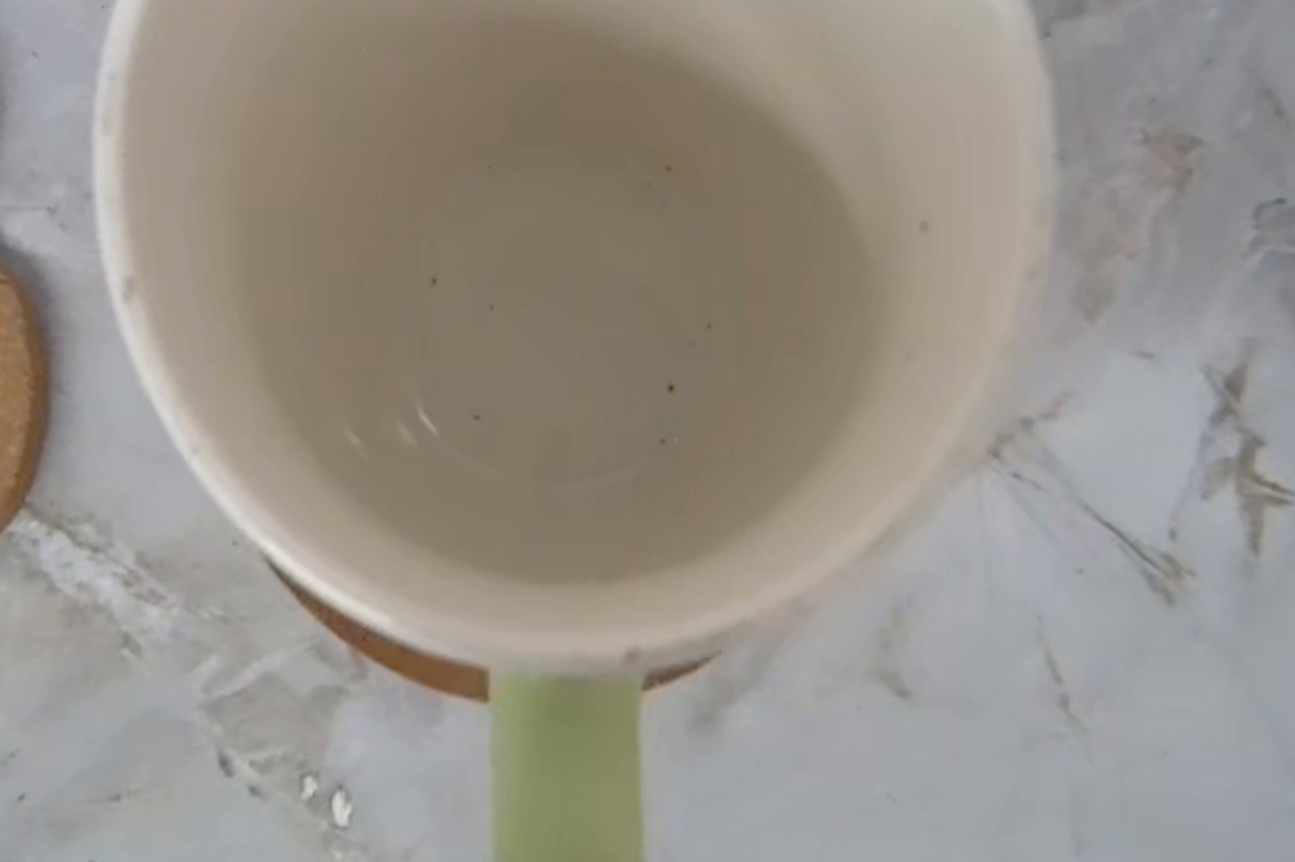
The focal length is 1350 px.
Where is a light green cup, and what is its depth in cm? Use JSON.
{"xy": [694, 5], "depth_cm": 16.1}
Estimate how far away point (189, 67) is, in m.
0.121
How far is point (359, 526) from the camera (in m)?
0.118
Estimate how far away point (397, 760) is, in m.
0.219
